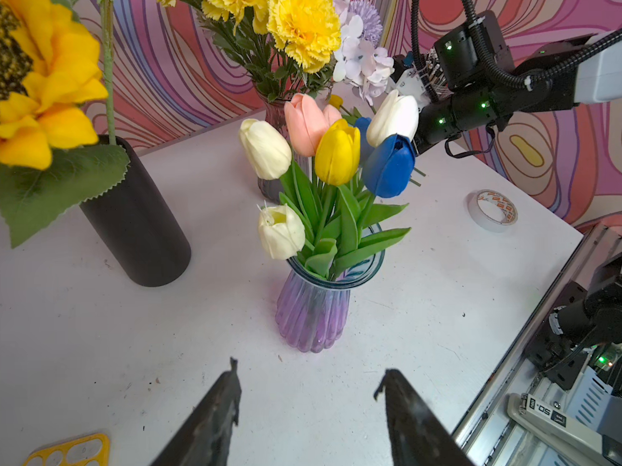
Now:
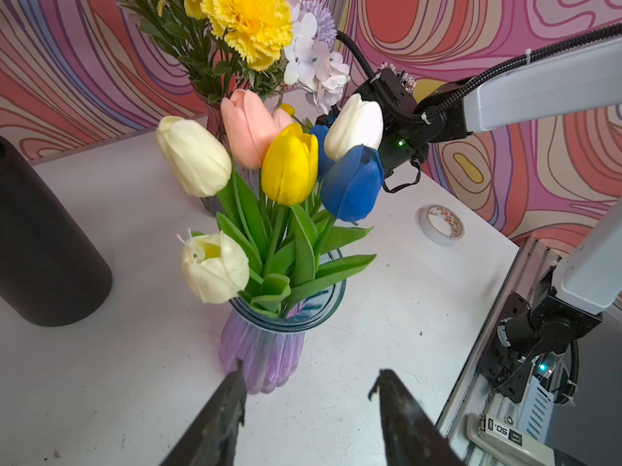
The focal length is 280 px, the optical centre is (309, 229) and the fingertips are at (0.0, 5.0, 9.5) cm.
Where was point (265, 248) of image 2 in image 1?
[316, 222]
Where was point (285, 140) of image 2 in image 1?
[333, 133]
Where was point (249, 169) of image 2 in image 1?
[304, 157]
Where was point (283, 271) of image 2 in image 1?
[332, 237]
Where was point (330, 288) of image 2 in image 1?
[371, 257]
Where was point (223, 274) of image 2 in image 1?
[287, 235]
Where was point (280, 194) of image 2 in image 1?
[329, 176]
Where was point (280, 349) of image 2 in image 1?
[327, 313]
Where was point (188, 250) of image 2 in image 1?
[263, 216]
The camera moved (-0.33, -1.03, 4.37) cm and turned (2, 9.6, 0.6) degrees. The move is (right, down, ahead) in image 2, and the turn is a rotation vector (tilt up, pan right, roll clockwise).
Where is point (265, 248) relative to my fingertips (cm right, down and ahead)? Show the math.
Match in image 1: (316, 222)
Lens distortion: small, but non-square pixels can throw off triangulation
Depth by eye ≈ 21.5 cm
Right of the camera = (x - centre x) × depth / focal length = (265 - 309) × 21.5 / 280 = -3.4 cm
Down from the camera = (y - centre y) × depth / focal length = (248 - 229) × 21.5 / 280 = 1.5 cm
From the fingertips = (right, down, depth) - fingertips = (-3.4, 1.5, 21.5) - (0.0, 5.0, 9.5) = (-3.4, -3.5, 12.0) cm
Would the fingertips close on that exact spot? no
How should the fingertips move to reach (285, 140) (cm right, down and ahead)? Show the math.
Match in image 1: (333, 133)
Lens distortion: small
Corrected for the turn = (333, 133) rotated by (-2, -9.6, -0.6) degrees = (285, 144)
Parallax in y = 144 - 140 = 4 px, too small to triangulate
Depth by eye ≈ 14.8 cm
Right of the camera ≈ -1.3 cm
Down from the camera ≈ -4.4 cm
From the fingertips = (right, down, depth) - fingertips = (-1.3, -4.4, 14.8) - (0.0, 5.0, 9.5) = (-1.3, -9.4, 5.3) cm
Would the fingertips close on that exact spot? no
